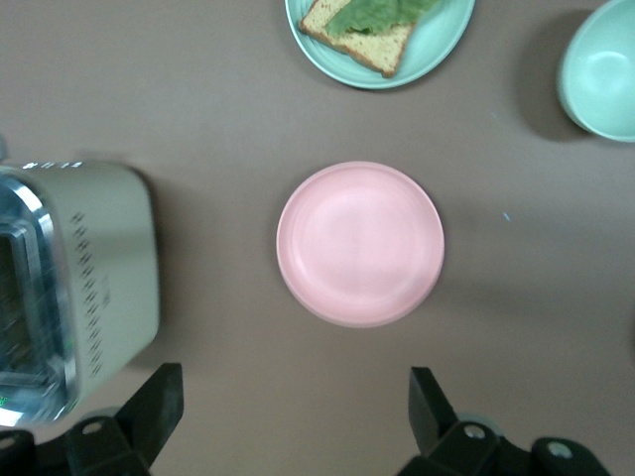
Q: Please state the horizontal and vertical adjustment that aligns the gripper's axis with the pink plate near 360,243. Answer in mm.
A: 60 to the right, 33 up
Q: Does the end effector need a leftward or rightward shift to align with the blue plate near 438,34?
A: right
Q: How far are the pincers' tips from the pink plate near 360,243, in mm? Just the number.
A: 328
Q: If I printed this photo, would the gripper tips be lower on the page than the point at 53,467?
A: no
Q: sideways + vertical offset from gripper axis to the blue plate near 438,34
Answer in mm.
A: 137 to the right, 265 up
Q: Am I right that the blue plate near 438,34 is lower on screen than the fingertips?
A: no
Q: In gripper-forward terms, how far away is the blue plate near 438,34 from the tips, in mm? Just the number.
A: 274
